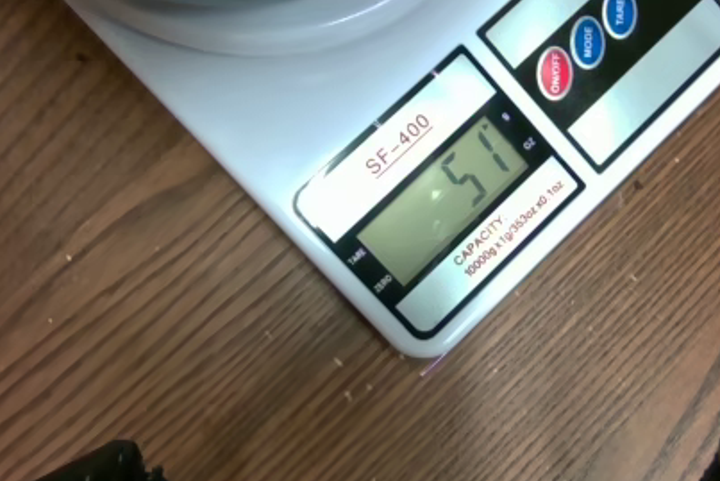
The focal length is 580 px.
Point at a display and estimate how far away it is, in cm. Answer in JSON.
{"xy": [470, 176], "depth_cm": 16.7}
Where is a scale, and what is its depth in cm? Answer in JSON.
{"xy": [426, 106], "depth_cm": 16.5}
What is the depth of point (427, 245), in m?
0.165
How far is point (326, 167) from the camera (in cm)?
16.1
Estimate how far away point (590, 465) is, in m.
0.181
